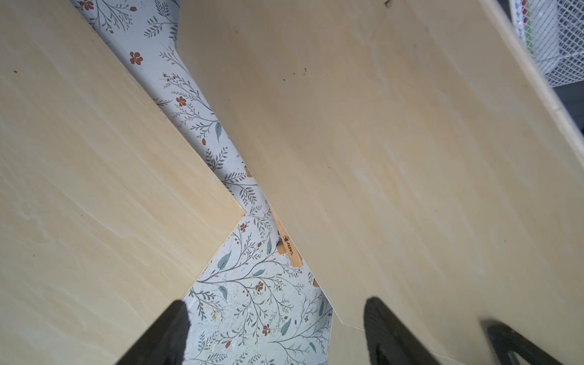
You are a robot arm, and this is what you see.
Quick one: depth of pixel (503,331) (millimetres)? approx. 182 mm
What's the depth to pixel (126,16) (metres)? approx. 0.30 m
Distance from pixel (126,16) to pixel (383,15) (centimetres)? approx. 34 cm
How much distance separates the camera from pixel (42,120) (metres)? approx. 0.22 m
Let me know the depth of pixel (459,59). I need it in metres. approx. 0.12 m
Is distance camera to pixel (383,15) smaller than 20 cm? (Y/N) Y
